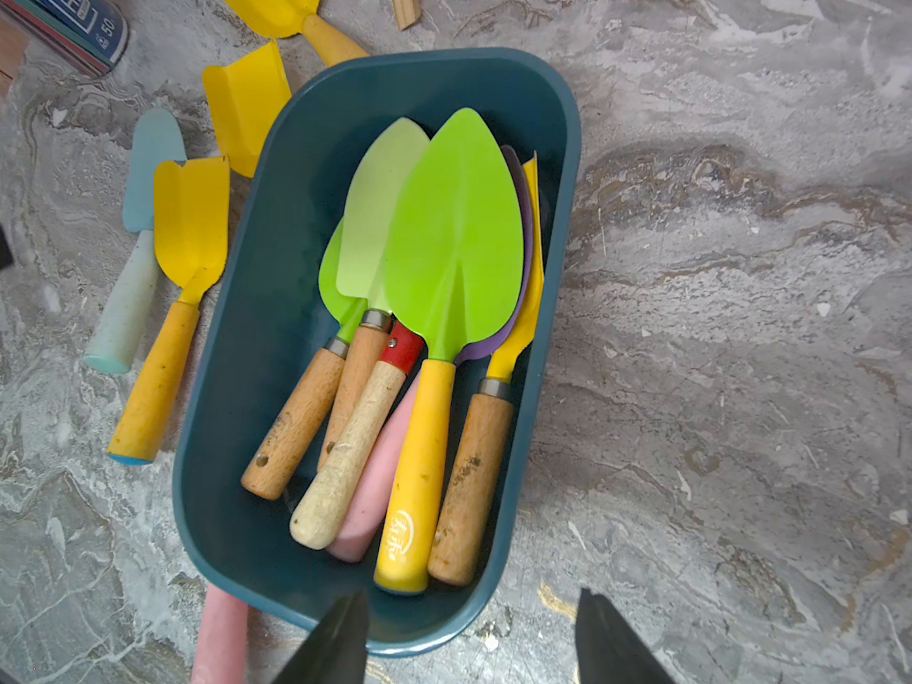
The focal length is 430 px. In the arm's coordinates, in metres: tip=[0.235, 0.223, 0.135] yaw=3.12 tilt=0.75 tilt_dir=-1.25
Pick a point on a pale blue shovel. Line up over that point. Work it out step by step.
Pale blue shovel: at (109, 354)
Where the gripper would land: (552, 543)
Error right in the picture ≈ -0.278 m
Error up in the picture ≈ 0.101 m
Picture right, in the arm's axes = (cos(yaw), sin(yaw)) = (cos(3.12), sin(3.12)) = (-1.000, 0.022)
Picture up, in the arm's axes = (-sin(yaw), cos(yaw)) = (-0.022, -1.000)
Move = error right × picture right + error up × picture up = -0.278 × (-1.000, 0.022) + 0.101 × (-0.022, -1.000) = (0.276, -0.107) m
New position = tip + move = (0.235, 0.223) + (0.276, -0.107) = (0.511, 0.116) m
Distance to move = √(0.276² + (-0.107)²) = 0.296 m
Already lined up (within 0.02 m)? 0.296 ≥ 0.02, so no
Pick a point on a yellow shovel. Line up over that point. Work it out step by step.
Yellow shovel: at (193, 185)
Where the gripper would land: (552, 543)
Error right in the picture ≈ -0.243 m
Error up in the picture ≈ 0.218 m
Picture right, in the arm's axes = (cos(yaw), sin(yaw)) = (cos(3.12), sin(3.12)) = (-1.000, 0.022)
Picture up, in the arm's axes = (-sin(yaw), cos(yaw)) = (-0.022, -1.000)
Move = error right × picture right + error up × picture up = -0.243 × (-1.000, 0.022) + 0.218 × (-0.022, -1.000) = (0.238, -0.223) m
New position = tip + move = (0.235, 0.223) + (0.238, -0.223) = (0.473, 0.000) m
Distance to move = √(0.238² + (-0.223)²) = 0.326 m
Already lined up (within 0.02 m)? 0.326 ≥ 0.02, so no
